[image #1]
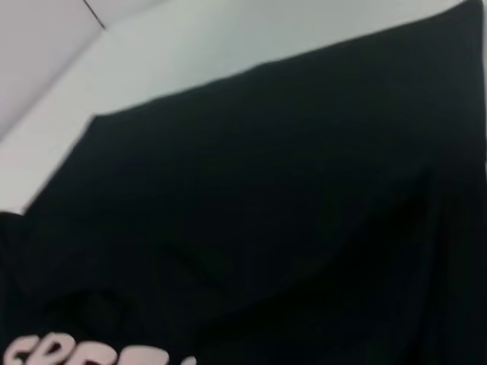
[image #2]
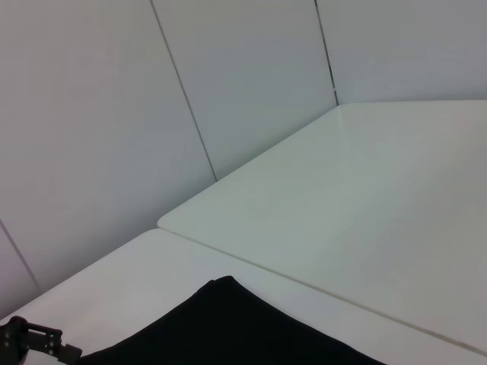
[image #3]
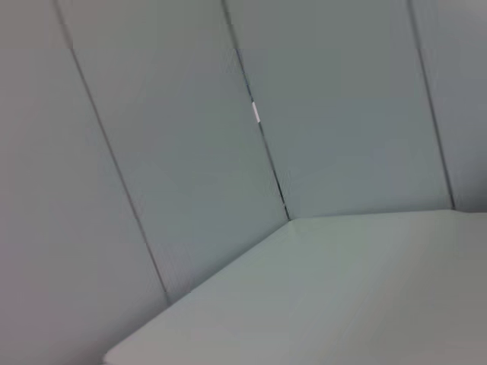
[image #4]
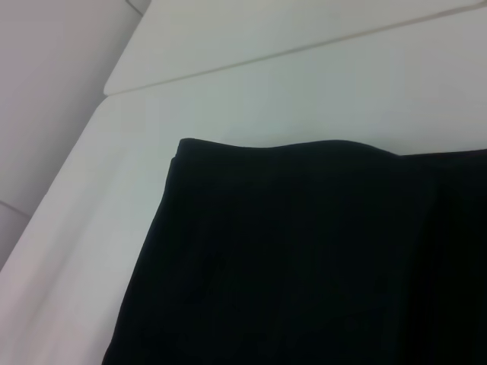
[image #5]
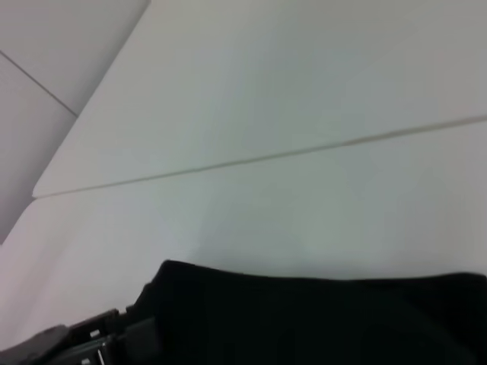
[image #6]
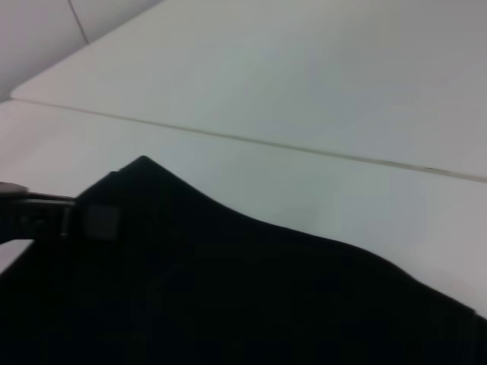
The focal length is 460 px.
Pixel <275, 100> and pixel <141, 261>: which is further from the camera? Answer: pixel <275, 100>
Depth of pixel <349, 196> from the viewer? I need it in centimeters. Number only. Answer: 32.0
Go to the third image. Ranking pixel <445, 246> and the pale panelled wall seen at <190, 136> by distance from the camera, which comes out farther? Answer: pale panelled wall seen at <190, 136>
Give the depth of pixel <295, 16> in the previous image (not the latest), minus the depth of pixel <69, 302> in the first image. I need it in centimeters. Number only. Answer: 13.9
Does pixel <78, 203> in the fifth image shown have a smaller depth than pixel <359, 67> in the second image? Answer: Yes.
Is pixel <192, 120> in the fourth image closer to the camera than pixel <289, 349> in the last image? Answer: No.
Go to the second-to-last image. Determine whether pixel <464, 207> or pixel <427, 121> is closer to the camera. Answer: pixel <464, 207>
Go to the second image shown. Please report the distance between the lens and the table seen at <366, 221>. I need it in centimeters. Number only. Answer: 64.2
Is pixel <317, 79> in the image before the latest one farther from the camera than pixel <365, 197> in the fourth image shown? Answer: Yes.
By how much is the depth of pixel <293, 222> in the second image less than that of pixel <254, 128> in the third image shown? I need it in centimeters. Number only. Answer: 38.4
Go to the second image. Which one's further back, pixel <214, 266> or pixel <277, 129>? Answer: pixel <277, 129>
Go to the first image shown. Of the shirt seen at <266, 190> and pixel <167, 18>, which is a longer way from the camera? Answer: pixel <167, 18>
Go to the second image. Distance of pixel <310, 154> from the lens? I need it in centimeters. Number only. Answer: 92.1
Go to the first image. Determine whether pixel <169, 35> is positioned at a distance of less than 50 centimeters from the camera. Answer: No.
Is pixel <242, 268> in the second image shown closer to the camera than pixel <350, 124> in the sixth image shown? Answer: No.
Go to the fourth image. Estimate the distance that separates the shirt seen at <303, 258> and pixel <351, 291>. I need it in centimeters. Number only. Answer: 4.0
